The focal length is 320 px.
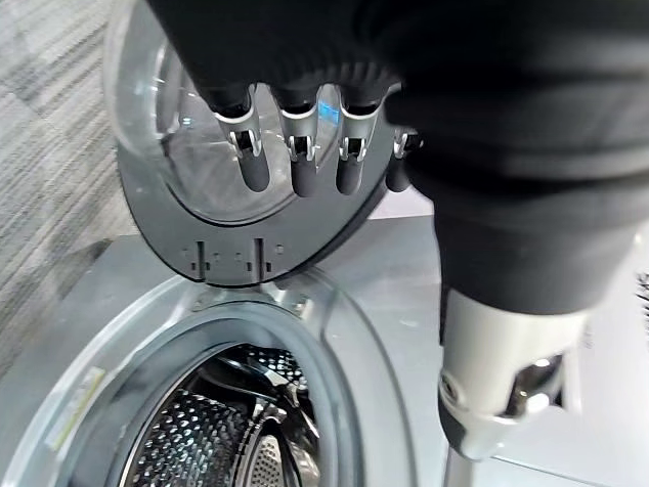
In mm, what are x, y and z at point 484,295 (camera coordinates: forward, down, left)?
(66, 11, -34)

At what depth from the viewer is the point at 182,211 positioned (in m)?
0.41

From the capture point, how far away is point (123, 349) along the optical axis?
0.41m

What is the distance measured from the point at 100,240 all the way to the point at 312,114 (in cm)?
63.7

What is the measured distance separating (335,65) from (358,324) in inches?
9.67

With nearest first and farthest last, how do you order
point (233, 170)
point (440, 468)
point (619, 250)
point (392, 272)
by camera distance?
point (619, 250), point (440, 468), point (392, 272), point (233, 170)

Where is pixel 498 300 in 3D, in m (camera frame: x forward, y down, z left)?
(0.065, 0.012, -0.036)

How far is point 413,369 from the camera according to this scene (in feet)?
0.80

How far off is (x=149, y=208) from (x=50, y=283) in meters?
0.29

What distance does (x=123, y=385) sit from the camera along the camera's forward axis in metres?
0.39

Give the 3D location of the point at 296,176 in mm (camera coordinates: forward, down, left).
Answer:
(187, -38, 16)

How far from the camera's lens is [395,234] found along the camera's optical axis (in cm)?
33.3

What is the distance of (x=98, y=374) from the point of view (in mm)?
395

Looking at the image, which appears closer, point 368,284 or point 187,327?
point 368,284

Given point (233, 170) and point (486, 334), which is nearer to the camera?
point (486, 334)

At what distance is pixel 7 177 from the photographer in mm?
516

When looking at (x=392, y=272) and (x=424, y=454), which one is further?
(x=392, y=272)

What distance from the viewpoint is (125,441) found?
36.6cm

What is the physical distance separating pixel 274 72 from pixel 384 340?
0.23 metres

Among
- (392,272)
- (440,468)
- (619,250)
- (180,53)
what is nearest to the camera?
(619,250)

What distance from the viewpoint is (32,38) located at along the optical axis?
0.55 m

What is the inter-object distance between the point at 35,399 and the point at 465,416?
533mm

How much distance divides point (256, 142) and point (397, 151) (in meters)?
0.07
